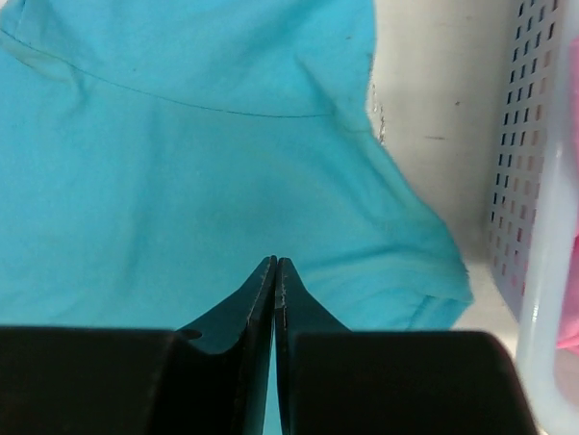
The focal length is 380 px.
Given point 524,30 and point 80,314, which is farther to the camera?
point 80,314

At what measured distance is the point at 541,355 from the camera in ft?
0.42

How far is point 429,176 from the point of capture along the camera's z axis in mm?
221

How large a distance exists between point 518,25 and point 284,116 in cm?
12.7

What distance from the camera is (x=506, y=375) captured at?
0.03 metres

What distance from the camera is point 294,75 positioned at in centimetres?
20.6

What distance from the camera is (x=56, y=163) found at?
21.2 centimetres

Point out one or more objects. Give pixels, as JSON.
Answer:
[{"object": "white slotted basket", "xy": [538, 180]}]

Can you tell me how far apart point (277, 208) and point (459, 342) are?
0.613 ft

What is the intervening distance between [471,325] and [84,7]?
0.959 ft

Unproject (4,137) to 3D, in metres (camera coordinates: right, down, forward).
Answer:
(-0.158, -0.044, 0.209)

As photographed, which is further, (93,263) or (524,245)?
(93,263)

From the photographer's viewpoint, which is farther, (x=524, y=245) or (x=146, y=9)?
(x=146, y=9)

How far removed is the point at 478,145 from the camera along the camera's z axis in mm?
219

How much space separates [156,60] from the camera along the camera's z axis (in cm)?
20.4

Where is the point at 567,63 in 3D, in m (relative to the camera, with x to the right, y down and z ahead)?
(0.079, -0.043, 0.105)

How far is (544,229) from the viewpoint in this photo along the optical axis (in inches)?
4.73

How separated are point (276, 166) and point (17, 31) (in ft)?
0.50
